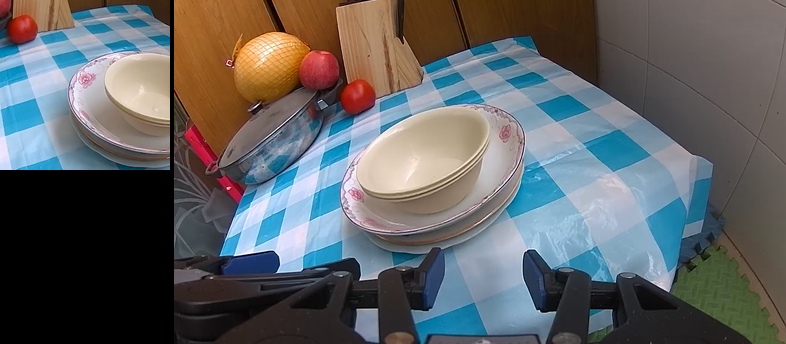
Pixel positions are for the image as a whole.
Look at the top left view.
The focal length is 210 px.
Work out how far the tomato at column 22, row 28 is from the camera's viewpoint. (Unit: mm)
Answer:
447 mm
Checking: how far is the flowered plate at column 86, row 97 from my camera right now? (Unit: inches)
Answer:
10.4 in
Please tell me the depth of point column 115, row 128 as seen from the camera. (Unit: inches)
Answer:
9.2 in
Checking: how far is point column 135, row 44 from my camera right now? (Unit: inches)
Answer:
17.5 in
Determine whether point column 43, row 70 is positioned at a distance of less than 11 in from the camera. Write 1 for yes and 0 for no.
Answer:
0
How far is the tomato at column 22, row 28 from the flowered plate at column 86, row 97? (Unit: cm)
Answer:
27.0 cm
